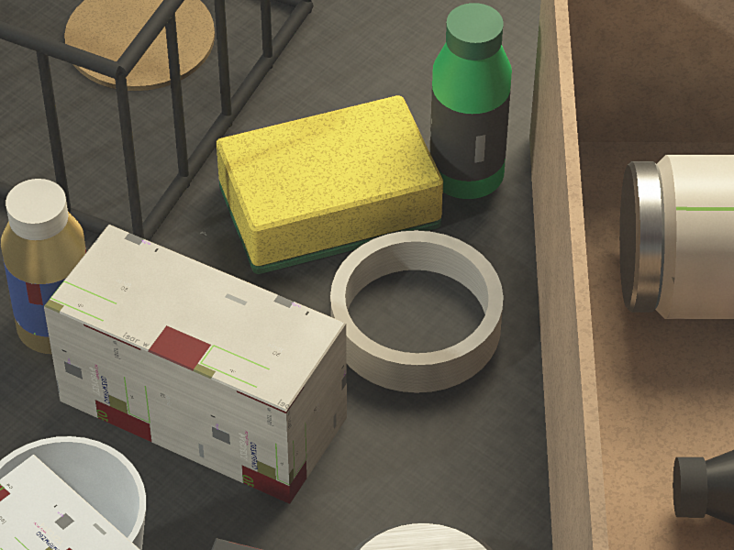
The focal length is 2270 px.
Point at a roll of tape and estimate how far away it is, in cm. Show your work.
Pixel: (419, 258)
Endpoints: (330, 311), (501, 311)
Apparent size = 501 − 330 = 171 px
Physical size ≈ 9.0 cm
Depth = focal length × physical size / apparent size = 2270 × 9.0 / 171 = 119.5 cm
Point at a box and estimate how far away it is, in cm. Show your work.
Pixel: (199, 362)
Endpoints: (53, 295), (341, 424)
Apparent size = √((341 − 53)² + (424 − 295)²) = 316 px
Physical size ≈ 16.2 cm
Depth = focal length × physical size / apparent size = 2270 × 16.2 / 316 = 116.4 cm
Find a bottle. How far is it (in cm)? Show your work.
Pixel: (471, 103)
Endpoints: (432, 98), (509, 103)
Apparent size = √((509 − 432)² + (103 − 98)²) = 77 px
Physical size ≈ 4.2 cm
Depth = focal length × physical size / apparent size = 2270 × 4.2 / 77 = 123.8 cm
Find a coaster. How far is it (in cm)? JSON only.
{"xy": [121, 26], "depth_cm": 135.8}
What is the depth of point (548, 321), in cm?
116.5
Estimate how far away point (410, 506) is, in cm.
114.5
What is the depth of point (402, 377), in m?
1.18
